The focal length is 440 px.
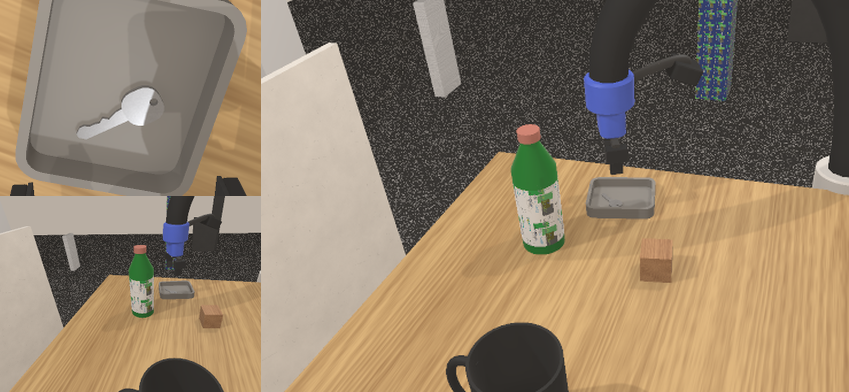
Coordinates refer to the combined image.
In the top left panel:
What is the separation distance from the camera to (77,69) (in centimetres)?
20.4

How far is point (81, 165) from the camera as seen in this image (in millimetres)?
225

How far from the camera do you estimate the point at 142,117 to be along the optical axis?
215mm

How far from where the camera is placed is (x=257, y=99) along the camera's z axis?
22.2cm

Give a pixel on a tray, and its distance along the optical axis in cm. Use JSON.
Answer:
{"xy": [117, 61], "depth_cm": 20.4}

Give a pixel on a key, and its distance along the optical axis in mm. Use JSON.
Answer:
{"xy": [129, 111], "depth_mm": 213}
